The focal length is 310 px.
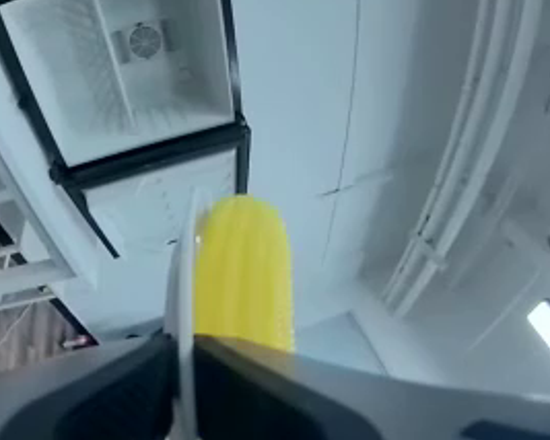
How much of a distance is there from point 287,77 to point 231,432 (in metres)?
1.570

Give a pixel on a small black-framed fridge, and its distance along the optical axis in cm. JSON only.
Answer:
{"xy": [128, 60], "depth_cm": 67.5}

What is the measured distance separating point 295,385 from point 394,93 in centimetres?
207.7

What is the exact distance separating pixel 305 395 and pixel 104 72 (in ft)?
2.786

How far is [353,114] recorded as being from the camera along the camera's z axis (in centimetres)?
181.2

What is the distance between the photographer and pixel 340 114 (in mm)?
1767

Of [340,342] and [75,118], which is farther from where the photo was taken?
[340,342]

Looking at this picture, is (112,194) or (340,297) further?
(340,297)

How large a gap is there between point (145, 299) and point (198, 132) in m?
1.673

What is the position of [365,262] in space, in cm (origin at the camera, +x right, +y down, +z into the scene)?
(90.8, 42.3, 319.2)

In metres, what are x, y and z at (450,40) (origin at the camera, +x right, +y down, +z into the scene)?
(1.160, -1.077, 1.746)

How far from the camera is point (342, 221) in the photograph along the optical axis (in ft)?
8.267

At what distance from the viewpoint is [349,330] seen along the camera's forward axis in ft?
9.883

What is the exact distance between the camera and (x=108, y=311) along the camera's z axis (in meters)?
1.927

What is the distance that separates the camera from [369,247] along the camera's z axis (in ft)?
9.895

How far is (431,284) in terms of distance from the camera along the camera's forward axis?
322.5 cm

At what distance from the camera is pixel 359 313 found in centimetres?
312.4

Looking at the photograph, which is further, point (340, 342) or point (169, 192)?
point (340, 342)
